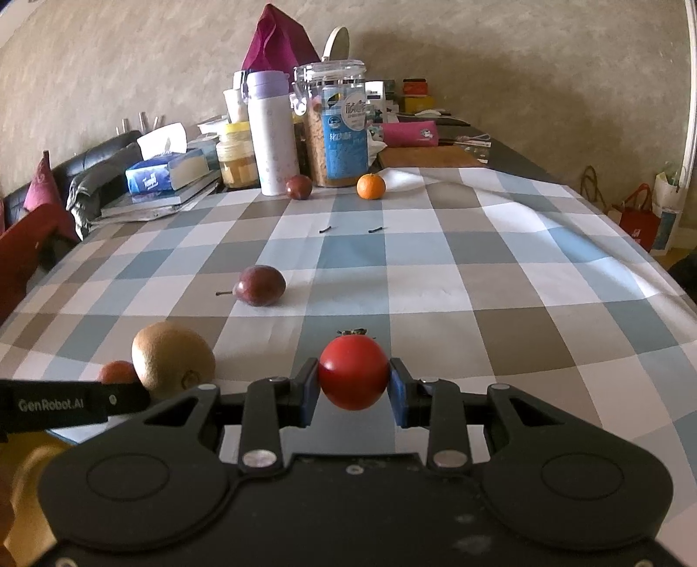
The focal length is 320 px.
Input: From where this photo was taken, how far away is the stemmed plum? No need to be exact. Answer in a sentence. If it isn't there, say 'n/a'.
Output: In camera coordinates, the stemmed plum has a depth of 10 inches.
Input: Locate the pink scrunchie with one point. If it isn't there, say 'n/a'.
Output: n/a
